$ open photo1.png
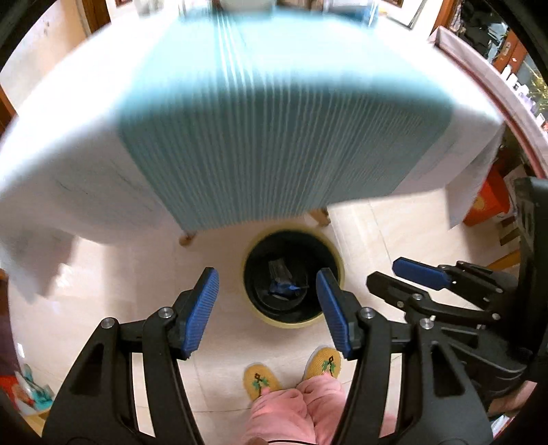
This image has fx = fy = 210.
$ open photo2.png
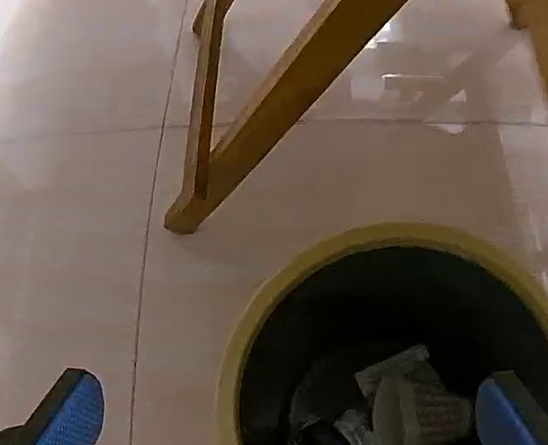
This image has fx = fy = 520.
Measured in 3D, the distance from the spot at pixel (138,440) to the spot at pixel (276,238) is 30 cm.
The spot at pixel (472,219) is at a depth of 65 cm.
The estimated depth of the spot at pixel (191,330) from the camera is 61 cm.
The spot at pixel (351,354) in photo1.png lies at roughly 7 cm from the camera.
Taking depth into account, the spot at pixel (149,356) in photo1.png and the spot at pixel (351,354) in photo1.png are 8 cm apart.
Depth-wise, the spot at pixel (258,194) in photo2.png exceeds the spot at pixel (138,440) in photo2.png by 11 cm.
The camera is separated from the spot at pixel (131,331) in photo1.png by 7 cm.
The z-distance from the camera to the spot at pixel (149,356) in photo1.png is 5 cm.
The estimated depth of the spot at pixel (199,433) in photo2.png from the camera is 56 cm.
